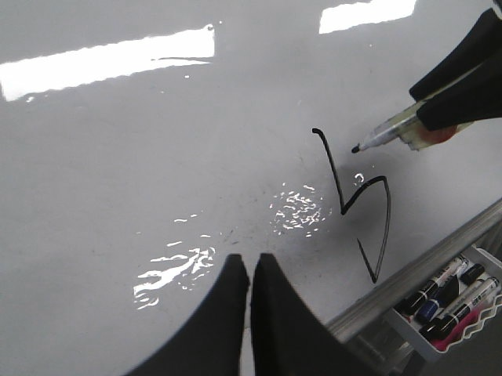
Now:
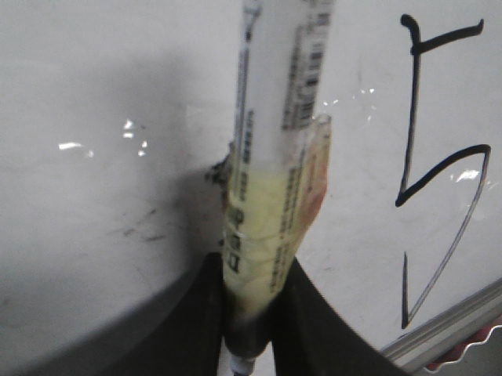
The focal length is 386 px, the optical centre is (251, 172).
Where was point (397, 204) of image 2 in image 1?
[342, 214]
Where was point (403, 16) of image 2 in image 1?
[313, 128]
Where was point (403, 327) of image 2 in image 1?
[374, 282]
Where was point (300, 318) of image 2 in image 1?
on the gripper
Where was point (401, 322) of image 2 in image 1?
[371, 279]
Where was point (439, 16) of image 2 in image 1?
[329, 125]
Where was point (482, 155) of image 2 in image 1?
[382, 181]
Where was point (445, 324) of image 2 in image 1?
[400, 278]
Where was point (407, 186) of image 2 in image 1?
[344, 204]
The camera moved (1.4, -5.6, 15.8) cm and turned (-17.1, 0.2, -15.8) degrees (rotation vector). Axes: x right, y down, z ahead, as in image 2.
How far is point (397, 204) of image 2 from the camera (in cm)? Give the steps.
Same point in image 1: (342, 214)
Lens distortion: small
Corrected for the turn = (342, 214) rotated by (17.1, -0.2, 15.8) degrees = (342, 123)
Disparity in y = 123 - 204 = -81 px
Pixels from centre = 123 - 172 = -49 px
Depth = (focal length * move down - pixels from centre * move ahead) / disparity = (386 * (-5.6) - (-49) * 15.8) / (-81) = (-2161.6 - (-774.2)) / (-81) = -1387.4 / (-81) = 17.1 cm
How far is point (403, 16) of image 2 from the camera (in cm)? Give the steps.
Same point in image 1: (313, 128)
Lens distortion: small
Corrected for the turn = (313, 128) rotated by (17.1, -0.2, 15.8) degrees = (343, 26)
Disparity in x = 343 - 403 = -60 px
Pixels from centre = 343 - 251 = 92 px
Depth = (focal length * move right - pixels from centre * move ahead) / disparity = (386 * 1.4 - 92 * 15.8) / (-60) = (540.4 - 1453.6) / (-60) = -913.2 / (-60) = 15.2 cm
